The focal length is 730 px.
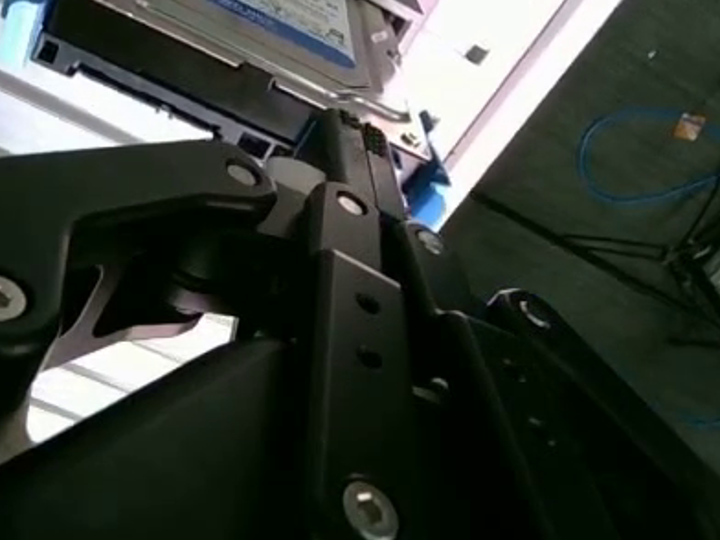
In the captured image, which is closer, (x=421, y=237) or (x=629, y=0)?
(x=421, y=237)

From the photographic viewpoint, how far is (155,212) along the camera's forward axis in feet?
0.315

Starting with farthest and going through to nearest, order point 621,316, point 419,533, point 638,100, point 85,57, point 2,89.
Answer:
1. point 621,316
2. point 638,100
3. point 2,89
4. point 85,57
5. point 419,533

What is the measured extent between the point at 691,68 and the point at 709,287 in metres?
0.360

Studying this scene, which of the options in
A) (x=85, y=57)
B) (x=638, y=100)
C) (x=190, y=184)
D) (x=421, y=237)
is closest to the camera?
(x=190, y=184)

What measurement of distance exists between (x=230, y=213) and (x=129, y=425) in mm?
44

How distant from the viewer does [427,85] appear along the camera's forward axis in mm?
341

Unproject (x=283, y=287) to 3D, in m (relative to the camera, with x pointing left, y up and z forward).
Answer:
(0.012, -0.003, 0.111)

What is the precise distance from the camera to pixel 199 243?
4.23 inches

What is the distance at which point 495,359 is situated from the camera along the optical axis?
98mm

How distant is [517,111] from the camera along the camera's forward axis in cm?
35.1

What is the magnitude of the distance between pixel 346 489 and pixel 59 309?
0.034 m

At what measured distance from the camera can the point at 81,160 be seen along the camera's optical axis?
0.313ft

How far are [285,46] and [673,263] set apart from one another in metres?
1.270

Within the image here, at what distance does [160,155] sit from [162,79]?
7.1 cm

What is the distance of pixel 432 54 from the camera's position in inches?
13.04

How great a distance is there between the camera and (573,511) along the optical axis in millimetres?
79

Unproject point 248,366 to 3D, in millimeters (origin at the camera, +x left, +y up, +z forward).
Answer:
(13, -11, 85)

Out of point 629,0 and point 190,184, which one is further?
point 629,0

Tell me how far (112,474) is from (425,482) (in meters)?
0.030

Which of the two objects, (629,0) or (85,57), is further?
(629,0)

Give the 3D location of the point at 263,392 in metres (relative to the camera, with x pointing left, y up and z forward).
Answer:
(0.011, -0.014, 0.083)

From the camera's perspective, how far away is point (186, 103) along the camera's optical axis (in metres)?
0.174
